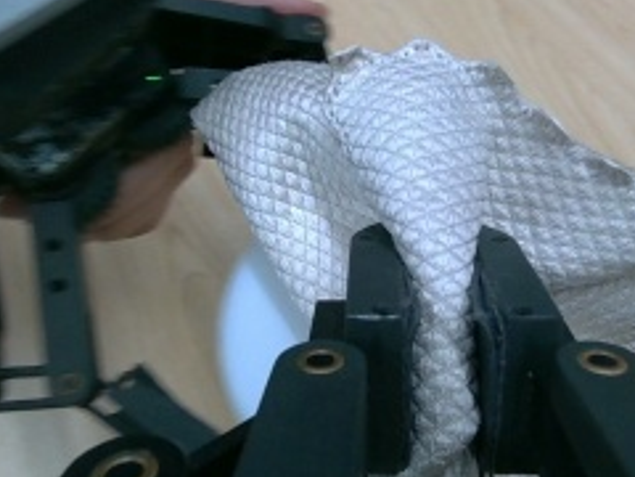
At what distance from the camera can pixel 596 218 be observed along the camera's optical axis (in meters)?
0.105

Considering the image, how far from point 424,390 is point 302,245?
3.7 cm

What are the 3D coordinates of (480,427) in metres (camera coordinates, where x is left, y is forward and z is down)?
(-0.023, 0.080, 0.027)

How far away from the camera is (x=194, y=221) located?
292 mm

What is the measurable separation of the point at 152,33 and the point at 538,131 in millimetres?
108

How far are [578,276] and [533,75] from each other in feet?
0.792

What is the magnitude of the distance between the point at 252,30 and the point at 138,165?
1.99 inches

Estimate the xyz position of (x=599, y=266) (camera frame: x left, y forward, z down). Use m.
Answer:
(-0.054, 0.105, 0.005)

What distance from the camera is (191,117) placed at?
0.163 m

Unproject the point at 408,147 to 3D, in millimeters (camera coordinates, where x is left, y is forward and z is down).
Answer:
(-15, 93, -15)

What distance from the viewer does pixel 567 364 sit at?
0.064 metres

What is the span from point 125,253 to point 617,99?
0.884ft

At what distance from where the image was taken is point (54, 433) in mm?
247

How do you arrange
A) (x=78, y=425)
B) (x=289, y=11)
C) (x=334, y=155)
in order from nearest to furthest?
(x=334, y=155) < (x=289, y=11) < (x=78, y=425)

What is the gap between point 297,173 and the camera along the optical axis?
0.363 feet

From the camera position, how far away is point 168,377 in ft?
0.829

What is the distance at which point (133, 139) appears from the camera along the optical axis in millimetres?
161

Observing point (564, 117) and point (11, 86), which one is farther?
point (564, 117)

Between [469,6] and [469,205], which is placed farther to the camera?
[469,6]

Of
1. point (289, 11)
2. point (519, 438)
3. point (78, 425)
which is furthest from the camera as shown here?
point (78, 425)

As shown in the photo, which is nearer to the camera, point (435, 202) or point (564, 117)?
point (435, 202)

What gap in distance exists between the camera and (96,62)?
0.139 meters

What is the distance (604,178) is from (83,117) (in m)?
0.120
